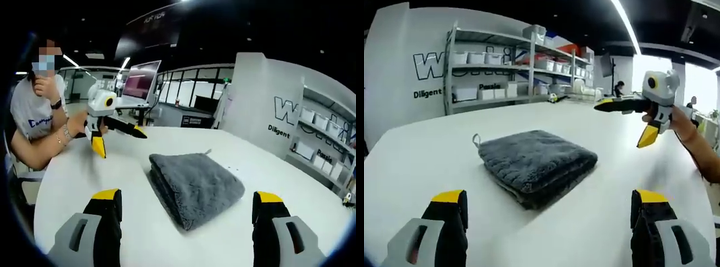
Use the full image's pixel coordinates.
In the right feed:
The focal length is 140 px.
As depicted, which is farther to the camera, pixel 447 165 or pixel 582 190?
pixel 447 165

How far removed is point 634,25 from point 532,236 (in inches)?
187.47

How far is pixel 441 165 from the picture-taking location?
0.26 metres

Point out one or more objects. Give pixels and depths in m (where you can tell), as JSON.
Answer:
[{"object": "dark grey towel", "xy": [535, 163], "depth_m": 0.199}, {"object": "white table", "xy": [412, 164]}]

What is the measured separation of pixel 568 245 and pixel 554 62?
3.39m

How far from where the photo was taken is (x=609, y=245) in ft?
0.37

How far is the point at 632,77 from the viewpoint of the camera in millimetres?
4633

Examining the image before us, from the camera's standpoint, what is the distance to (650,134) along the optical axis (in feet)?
0.58

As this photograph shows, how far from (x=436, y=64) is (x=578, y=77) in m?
3.60

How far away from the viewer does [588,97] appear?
1285 mm

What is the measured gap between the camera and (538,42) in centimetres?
252.2

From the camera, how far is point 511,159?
21.8cm

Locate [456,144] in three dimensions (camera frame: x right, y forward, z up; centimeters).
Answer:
(-25.9, 37.7, -3.4)

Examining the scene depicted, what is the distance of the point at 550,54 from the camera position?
3.35 metres

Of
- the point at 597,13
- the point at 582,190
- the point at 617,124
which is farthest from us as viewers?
the point at 597,13

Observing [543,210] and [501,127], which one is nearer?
[543,210]

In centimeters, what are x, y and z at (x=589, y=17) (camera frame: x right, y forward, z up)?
(117.4, 261.0, 299.5)

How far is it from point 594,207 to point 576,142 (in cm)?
25.5
